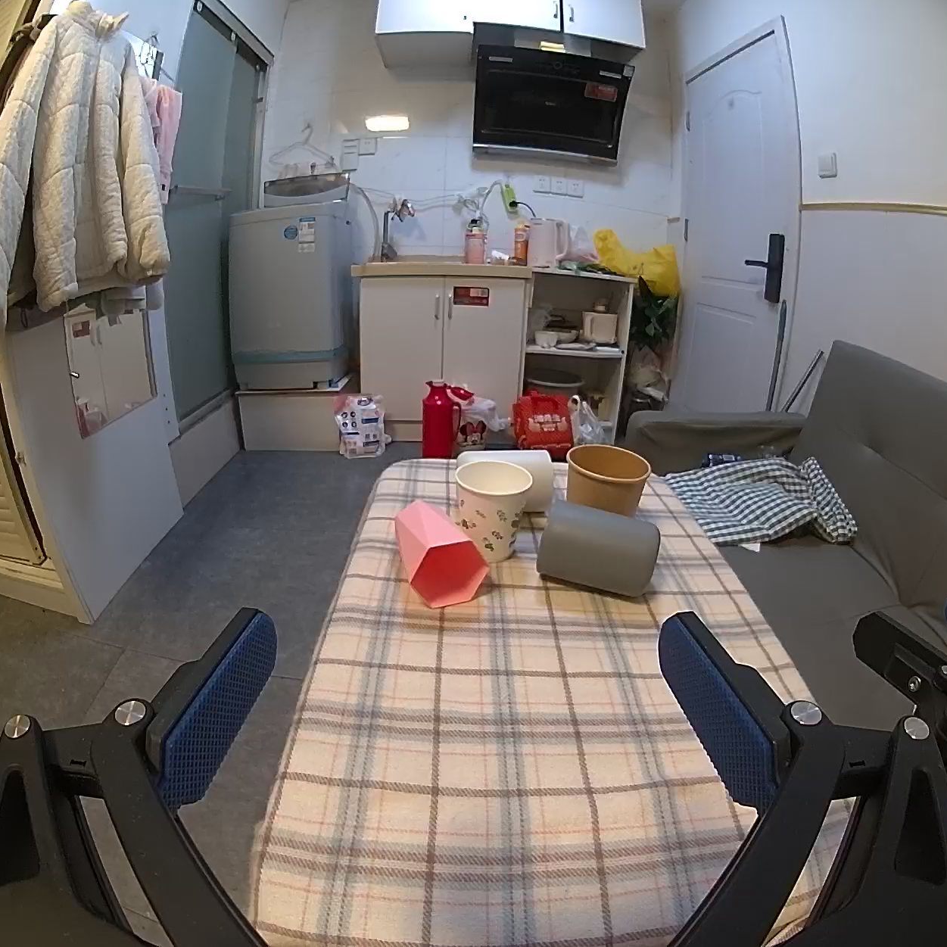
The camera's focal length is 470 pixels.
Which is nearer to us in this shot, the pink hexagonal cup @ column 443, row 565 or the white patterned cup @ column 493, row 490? pink hexagonal cup
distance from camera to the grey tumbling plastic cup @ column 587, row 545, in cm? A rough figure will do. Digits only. 39
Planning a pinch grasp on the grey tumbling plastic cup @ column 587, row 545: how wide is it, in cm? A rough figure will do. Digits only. 7
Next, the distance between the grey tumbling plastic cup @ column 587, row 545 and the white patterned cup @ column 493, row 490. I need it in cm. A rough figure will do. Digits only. 11
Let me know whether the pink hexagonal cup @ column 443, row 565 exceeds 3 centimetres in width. yes
